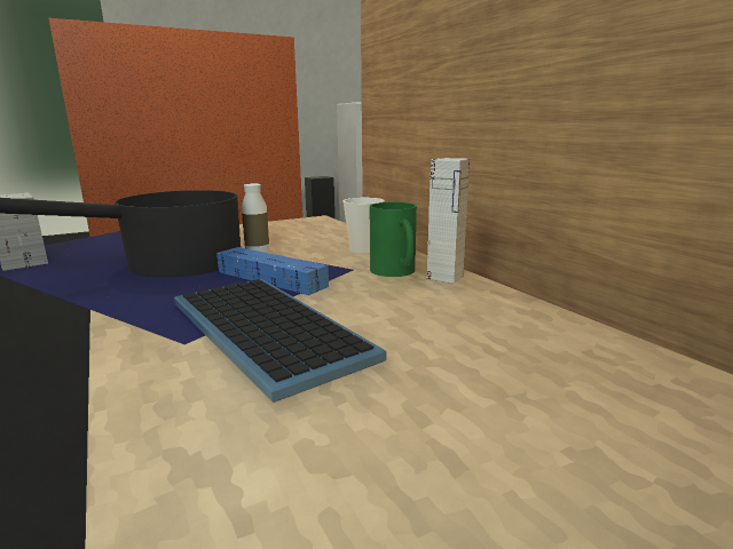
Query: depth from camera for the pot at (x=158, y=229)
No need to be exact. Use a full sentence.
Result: Measured from the camera, the pot at (x=158, y=229) is 748 millimetres away.
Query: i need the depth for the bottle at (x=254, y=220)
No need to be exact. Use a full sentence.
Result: Measured from the camera, the bottle at (x=254, y=220) is 890 millimetres away.
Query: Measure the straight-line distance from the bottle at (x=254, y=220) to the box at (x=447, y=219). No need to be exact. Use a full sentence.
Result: The direct distance between the bottle at (x=254, y=220) and the box at (x=447, y=219) works out to 375 millimetres.
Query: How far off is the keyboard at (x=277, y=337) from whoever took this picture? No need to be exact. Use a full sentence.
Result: The camera's distance to the keyboard at (x=277, y=337) comes out to 514 millimetres.
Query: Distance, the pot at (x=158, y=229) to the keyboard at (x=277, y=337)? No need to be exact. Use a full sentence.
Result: A string stretched from the pot at (x=158, y=229) to the keyboard at (x=277, y=337) would measure 357 millimetres.
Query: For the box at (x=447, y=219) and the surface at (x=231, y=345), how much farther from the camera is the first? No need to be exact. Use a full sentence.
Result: Subtracting the depth of the surface at (x=231, y=345) from that of the box at (x=447, y=219) gives 209 millimetres.
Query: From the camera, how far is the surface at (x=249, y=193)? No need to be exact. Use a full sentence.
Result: Along the camera's viewing axis, the surface at (x=249, y=193) is 885 millimetres out.
